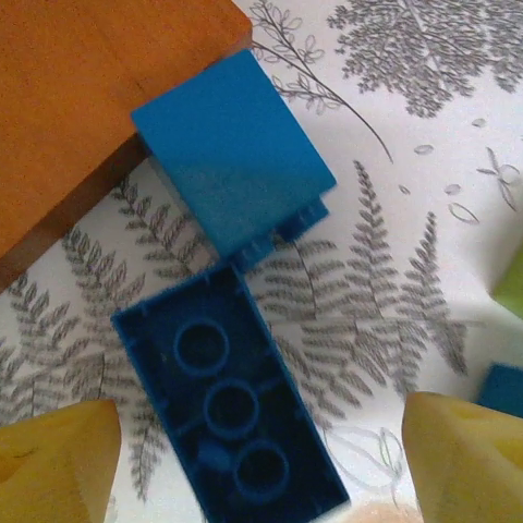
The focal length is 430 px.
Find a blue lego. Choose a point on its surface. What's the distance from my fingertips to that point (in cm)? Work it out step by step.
Where the fingertips would meet: pixel (261, 417), depth ≈ 9.4 cm
Blue lego: pixel (199, 345), depth ≈ 10.2 cm
Forward = object depth - fingertip depth = 10.2 - 9.4 = 0.8 cm
Right of the fingertips ≈ -1.5 cm
Down from the fingertips ≈ -1.4 cm
Distance = sqrt(forward^2 + right^2 + down^2) = sqrt(0.8^2 + (-1.5)^2 + (-1.4)^2) = 2.2 cm
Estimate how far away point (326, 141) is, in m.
0.130
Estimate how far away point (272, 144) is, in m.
0.095
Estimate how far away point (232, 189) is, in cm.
9.3
